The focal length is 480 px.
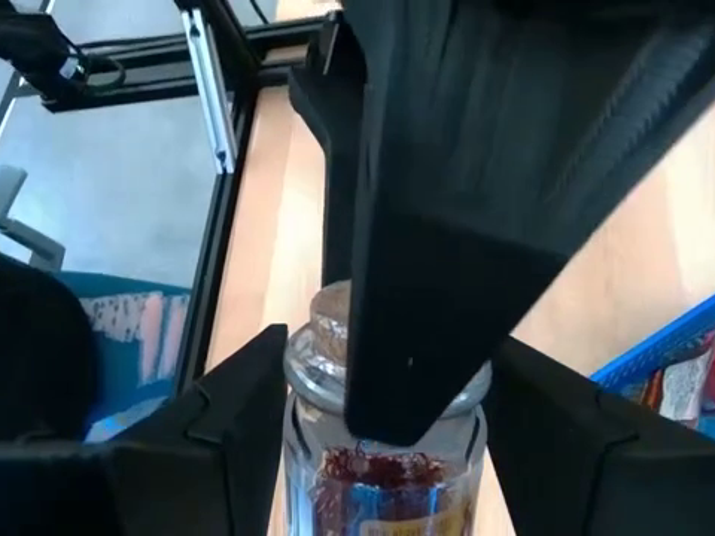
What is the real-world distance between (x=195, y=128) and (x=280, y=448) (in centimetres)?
168.2

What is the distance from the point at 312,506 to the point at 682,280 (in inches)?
14.59

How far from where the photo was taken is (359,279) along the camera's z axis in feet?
0.219

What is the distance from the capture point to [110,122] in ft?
5.464

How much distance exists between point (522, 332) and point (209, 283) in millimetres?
278

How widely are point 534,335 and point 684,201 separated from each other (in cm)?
15.8

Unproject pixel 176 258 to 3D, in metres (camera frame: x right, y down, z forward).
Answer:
(-0.531, -0.028, 1.397)

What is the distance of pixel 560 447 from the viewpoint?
71 millimetres

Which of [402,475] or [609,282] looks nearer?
[402,475]

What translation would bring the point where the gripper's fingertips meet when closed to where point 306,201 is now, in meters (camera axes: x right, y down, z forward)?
(-0.056, -0.082, 0.354)

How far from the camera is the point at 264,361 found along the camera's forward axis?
0.277ft

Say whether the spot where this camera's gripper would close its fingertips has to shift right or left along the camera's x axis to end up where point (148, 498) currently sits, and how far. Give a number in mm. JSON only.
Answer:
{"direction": "left", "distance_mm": 24}

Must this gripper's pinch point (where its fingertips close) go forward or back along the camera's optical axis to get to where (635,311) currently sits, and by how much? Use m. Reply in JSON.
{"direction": "forward", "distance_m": 0.251}

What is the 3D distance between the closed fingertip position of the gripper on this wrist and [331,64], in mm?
77

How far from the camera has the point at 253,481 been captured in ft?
0.243

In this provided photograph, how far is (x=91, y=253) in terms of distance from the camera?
1.468 meters

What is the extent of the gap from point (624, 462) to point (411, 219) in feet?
0.125

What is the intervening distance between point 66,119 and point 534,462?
207.5cm

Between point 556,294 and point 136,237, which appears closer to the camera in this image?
point 556,294

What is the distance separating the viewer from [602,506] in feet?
0.203

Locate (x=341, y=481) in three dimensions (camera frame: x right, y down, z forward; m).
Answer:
(-0.003, 0.036, 0.081)

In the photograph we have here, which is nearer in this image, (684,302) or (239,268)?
(684,302)

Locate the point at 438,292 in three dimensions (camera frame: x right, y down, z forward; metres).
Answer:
(0.011, 0.003, 0.066)

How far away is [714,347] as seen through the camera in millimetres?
265

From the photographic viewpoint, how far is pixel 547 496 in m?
0.074

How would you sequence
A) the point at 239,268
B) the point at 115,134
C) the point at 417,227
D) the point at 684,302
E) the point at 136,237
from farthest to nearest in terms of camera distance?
the point at 115,134 → the point at 136,237 → the point at 239,268 → the point at 684,302 → the point at 417,227

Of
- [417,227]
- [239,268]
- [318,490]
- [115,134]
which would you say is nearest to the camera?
[417,227]
